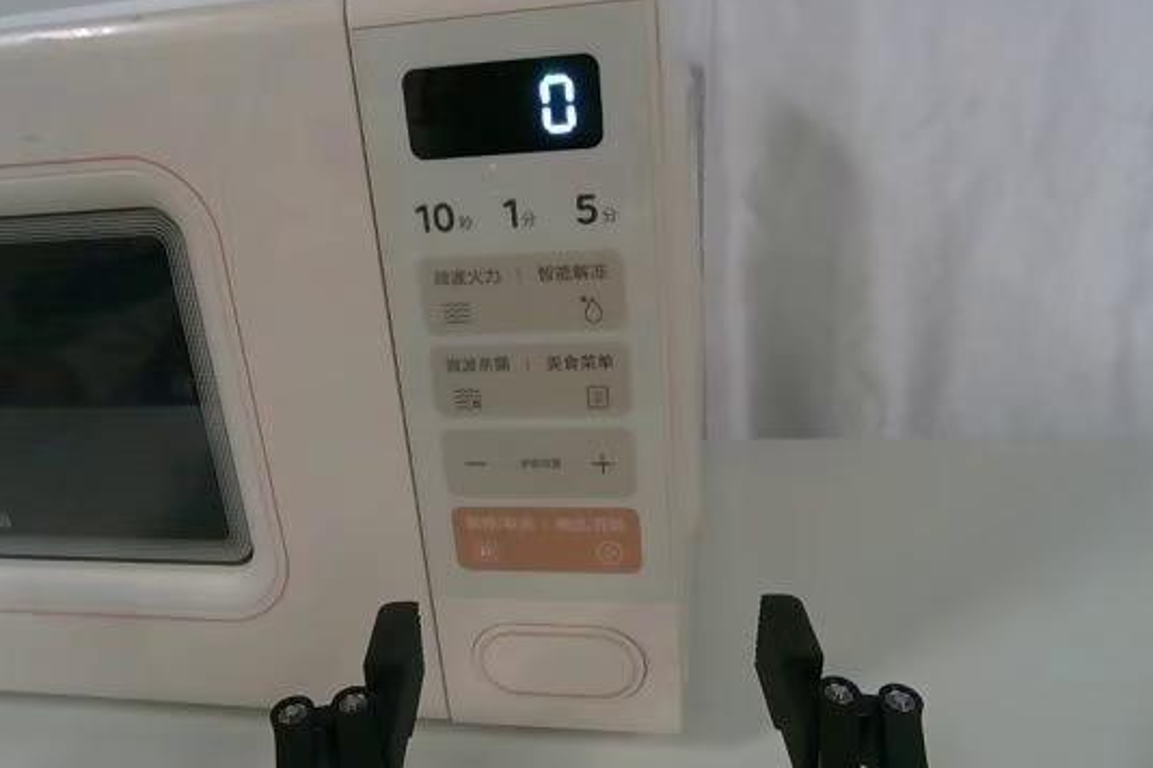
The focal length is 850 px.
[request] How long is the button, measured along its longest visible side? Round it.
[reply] 0.06 meters end to end.
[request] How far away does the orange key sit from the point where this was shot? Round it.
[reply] Maybe 0.26 meters.
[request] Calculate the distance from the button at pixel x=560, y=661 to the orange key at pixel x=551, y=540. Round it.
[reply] They're about 0.05 meters apart.
